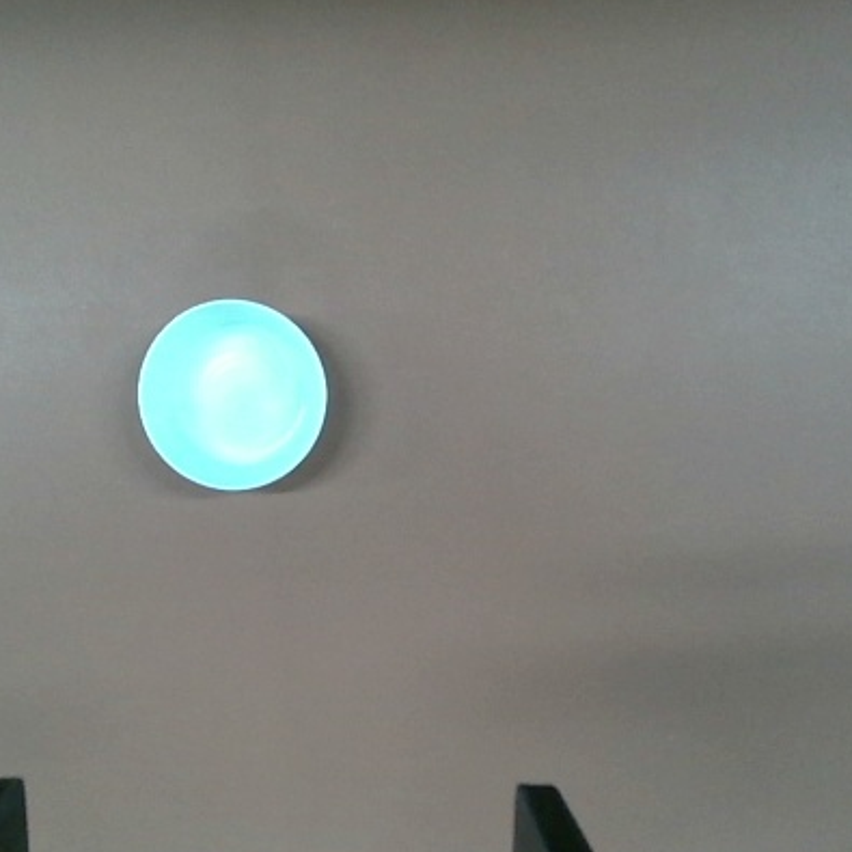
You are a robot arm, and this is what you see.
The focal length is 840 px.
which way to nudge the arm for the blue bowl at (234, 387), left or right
left
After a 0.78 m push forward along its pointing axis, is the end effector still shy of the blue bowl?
no
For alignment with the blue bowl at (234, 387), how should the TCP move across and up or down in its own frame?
left 0.052 m, then up 0.088 m
